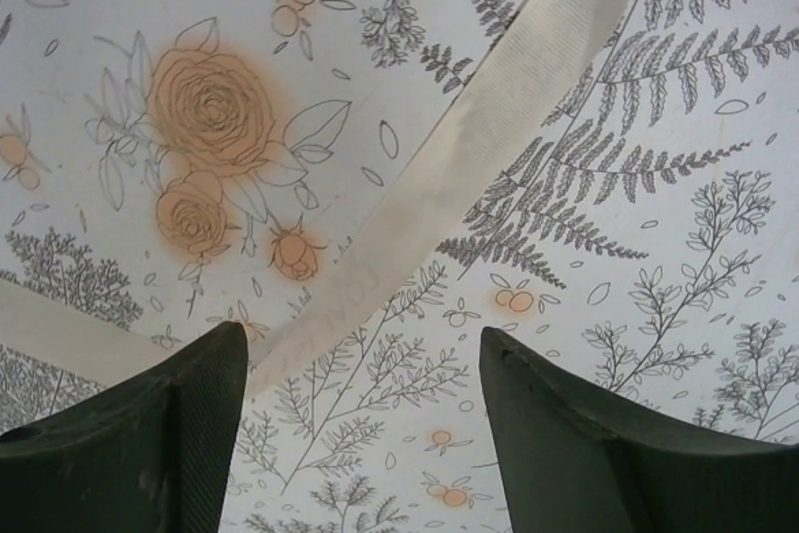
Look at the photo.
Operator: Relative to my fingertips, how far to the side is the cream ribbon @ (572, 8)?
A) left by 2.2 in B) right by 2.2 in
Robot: B)
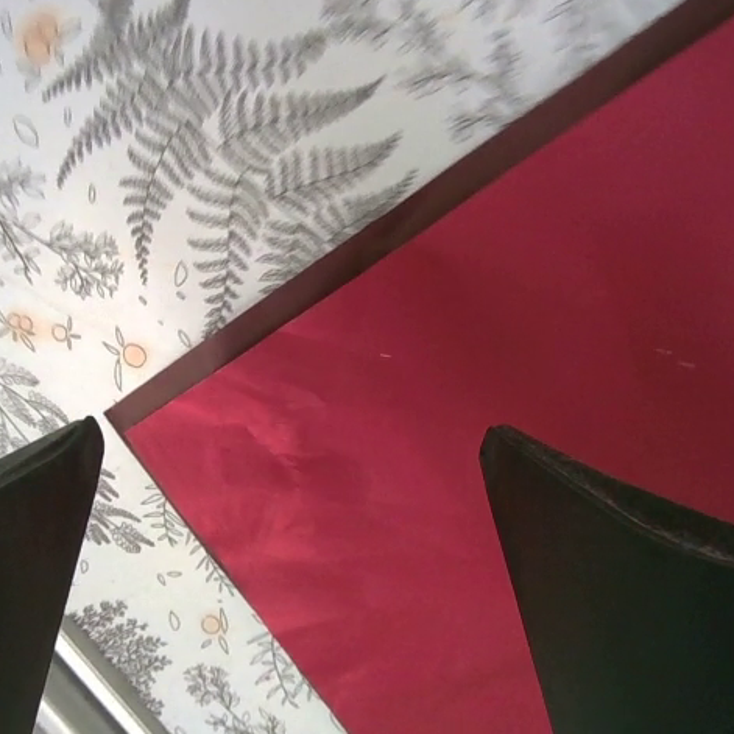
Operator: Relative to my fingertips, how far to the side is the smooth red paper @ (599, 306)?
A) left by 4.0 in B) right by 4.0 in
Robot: B)
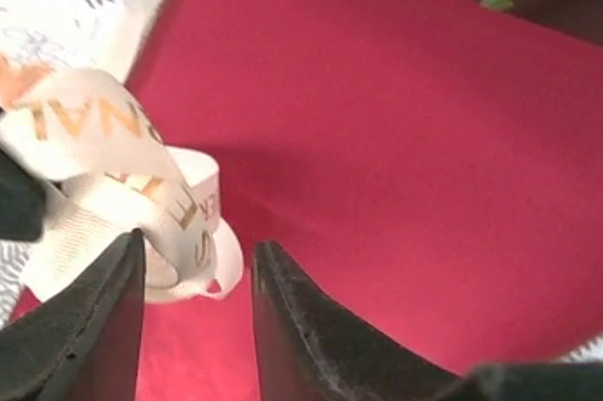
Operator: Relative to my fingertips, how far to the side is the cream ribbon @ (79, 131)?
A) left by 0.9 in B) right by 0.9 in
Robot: A)
